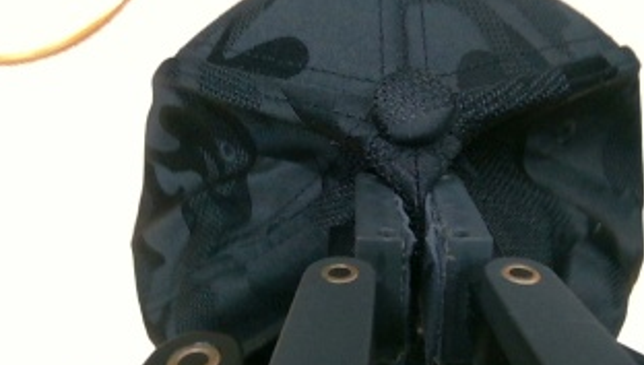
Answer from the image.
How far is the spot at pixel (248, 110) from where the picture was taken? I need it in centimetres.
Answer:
11.5 centimetres or so.
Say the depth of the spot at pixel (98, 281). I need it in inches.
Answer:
Maybe 9.7 inches.
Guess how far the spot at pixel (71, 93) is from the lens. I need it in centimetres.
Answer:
The camera is 27.0 centimetres from the spot at pixel (71, 93).
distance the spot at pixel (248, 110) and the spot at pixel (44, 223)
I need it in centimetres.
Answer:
Around 19.6 centimetres, point to point.
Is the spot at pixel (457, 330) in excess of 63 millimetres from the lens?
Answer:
Yes
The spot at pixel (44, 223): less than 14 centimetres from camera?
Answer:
No
